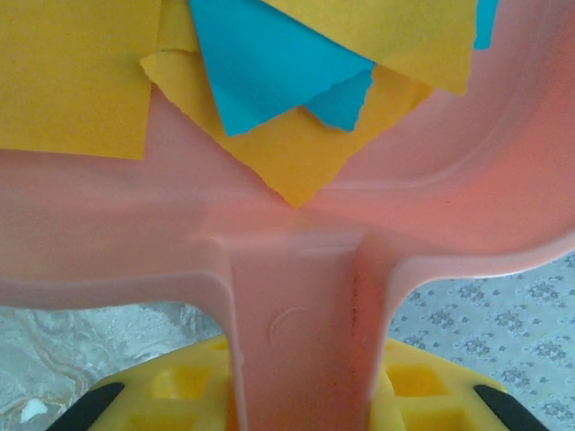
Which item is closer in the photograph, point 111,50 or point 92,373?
point 111,50

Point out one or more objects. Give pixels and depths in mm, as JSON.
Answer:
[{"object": "paper scraps", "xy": [270, 63], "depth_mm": 72}]

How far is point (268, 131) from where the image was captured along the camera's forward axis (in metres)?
0.079

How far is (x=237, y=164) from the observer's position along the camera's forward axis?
82 mm

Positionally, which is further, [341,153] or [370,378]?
[341,153]

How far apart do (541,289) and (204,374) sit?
76.6 centimetres

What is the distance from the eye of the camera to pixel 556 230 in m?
0.065

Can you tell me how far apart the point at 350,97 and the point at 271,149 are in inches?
0.82

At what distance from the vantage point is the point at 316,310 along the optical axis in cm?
6.0

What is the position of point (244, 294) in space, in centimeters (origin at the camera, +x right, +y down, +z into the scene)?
(-0.8, 1.3, 5.7)

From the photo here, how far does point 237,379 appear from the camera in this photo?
0.061 metres

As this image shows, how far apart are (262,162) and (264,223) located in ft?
0.057

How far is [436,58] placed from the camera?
0.075 m

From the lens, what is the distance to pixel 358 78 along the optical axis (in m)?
0.077

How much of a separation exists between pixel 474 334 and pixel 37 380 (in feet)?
2.390

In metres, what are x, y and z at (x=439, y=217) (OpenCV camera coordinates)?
(0.031, 0.000, 0.074)

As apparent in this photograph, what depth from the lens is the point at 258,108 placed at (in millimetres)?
75

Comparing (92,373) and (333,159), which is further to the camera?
(92,373)
